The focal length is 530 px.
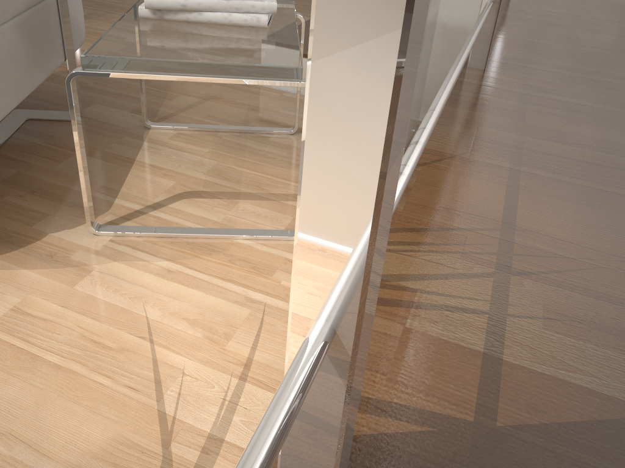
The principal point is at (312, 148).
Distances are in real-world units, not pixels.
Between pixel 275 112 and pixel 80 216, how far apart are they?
75 cm

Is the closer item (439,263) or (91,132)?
(439,263)

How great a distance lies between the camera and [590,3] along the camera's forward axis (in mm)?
1483

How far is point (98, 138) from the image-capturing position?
1521 millimetres

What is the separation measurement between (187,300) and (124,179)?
0.47 metres

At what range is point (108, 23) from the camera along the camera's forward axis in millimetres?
2545

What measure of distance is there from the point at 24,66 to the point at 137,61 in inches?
18.7

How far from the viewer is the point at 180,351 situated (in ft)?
2.91

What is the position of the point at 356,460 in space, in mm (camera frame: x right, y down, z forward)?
(23, 165, 282)

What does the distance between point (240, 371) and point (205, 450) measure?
14 cm

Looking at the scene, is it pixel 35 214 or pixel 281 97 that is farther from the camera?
pixel 281 97

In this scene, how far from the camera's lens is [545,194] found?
0.54 metres

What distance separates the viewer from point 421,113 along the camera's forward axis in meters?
1.80

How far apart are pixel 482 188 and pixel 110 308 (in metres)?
0.72

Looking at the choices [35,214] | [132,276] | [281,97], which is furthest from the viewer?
[281,97]

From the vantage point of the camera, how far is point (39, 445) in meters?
0.73

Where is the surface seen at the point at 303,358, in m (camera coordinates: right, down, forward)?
(0.00, 0.07, 0.19)

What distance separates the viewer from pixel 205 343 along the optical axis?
0.91 meters

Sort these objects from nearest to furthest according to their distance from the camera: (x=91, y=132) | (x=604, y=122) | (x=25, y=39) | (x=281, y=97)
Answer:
(x=604, y=122), (x=25, y=39), (x=91, y=132), (x=281, y=97)

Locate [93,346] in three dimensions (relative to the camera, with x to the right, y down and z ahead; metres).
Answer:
(-0.36, 0.33, 0.88)

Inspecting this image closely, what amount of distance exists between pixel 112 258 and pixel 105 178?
32 centimetres

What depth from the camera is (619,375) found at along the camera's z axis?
1.13ft
